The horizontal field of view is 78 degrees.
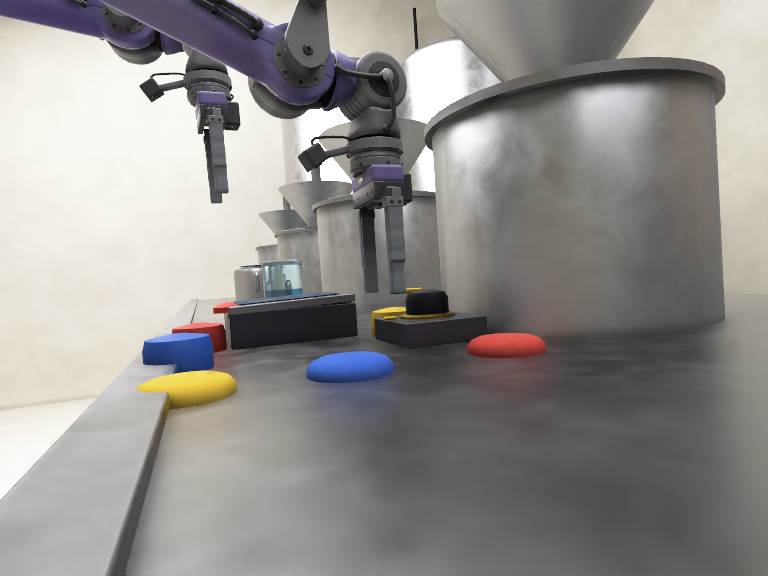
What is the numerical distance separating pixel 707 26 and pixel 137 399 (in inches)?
185.54

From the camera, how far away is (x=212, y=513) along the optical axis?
18.4cm

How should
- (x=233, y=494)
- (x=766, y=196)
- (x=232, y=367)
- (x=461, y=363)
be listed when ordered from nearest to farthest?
(x=233, y=494) → (x=461, y=363) → (x=232, y=367) → (x=766, y=196)

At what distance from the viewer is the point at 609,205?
0.55 metres

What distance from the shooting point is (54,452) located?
0.23 meters

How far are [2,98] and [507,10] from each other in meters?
5.03

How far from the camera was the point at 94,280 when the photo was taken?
14.248 feet

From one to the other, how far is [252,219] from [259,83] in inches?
177.66

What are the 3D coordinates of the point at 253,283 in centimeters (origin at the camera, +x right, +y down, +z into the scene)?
(-56.2, -1.9, 205.0)

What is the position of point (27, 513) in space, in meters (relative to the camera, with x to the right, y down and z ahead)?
(-0.125, 0.079, 0.168)

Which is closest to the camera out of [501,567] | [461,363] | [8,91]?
[501,567]

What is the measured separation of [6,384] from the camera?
4.11 meters

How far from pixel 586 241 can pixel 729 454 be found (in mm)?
386

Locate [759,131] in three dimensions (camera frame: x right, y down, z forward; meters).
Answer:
(2.647, -1.103, 3.357)

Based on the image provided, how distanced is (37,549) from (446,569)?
0.12 metres

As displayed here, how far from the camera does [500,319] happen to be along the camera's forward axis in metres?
0.62

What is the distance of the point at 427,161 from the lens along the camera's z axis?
296.9 centimetres

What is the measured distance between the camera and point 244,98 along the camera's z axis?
481.3 cm

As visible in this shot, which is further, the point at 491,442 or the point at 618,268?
the point at 618,268

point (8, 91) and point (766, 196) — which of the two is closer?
point (766, 196)

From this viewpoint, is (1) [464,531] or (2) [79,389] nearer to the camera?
(1) [464,531]

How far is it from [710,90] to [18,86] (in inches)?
206.93

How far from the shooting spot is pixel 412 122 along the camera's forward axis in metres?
1.35
